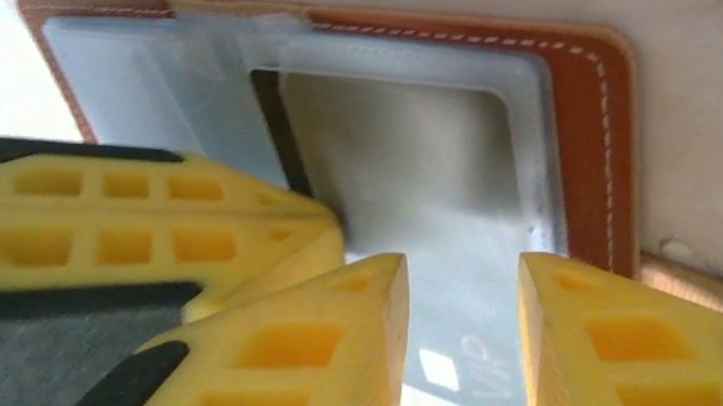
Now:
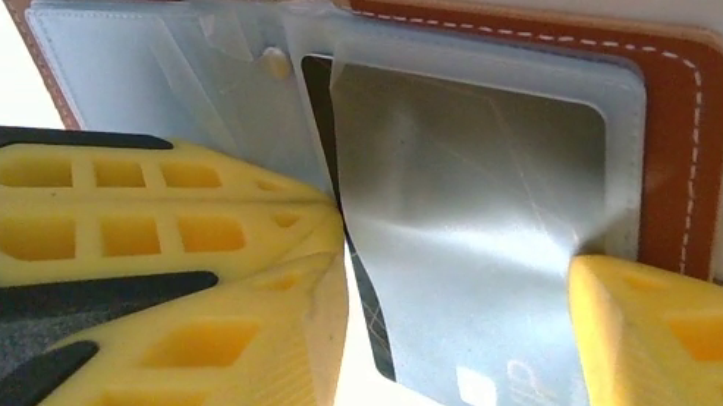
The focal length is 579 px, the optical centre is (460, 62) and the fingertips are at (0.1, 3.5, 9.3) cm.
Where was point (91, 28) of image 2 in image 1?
[95, 47]
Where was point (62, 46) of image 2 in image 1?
[74, 62]
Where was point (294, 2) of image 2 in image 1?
[263, 17]
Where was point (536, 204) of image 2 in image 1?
[468, 192]
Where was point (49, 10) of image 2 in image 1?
[61, 30]
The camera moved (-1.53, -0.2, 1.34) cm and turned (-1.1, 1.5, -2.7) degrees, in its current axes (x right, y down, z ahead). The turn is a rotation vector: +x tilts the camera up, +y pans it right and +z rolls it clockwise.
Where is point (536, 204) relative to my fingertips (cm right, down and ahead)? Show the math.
In image 1: (468, 192)
Lens distortion: small
Corrected for the turn = (468, 192) rotated by (1.1, -1.5, 2.7) degrees = (447, 180)
Shift in x = 447 - 536 = -89 px
Pixels from centre = 447 - 460 = -13 px
Depth = (focal length × move right - pixels from centre × move ahead) / shift = (579 × (-1.53) - (-13) × 1.34) / (-89) = (-885.87 - (-17.42)) / (-89) = -868.45 / (-89) = 9.8 cm
Right of the camera = (x - centre x) × depth / focal length = (536 - 460) × 9.8 / 579 = 1.3 cm
Down from the camera = (y - centre y) × depth / focal length = (204 - 62) × 9.8 / 579 = 2.4 cm
Offset = (right, down, depth) - fingertips = (1.3, 2.4, 9.8) - (0.1, 3.5, 9.3) = (1.2, -1.1, 0.5) cm
Would the fingertips close on that exact spot? maybe
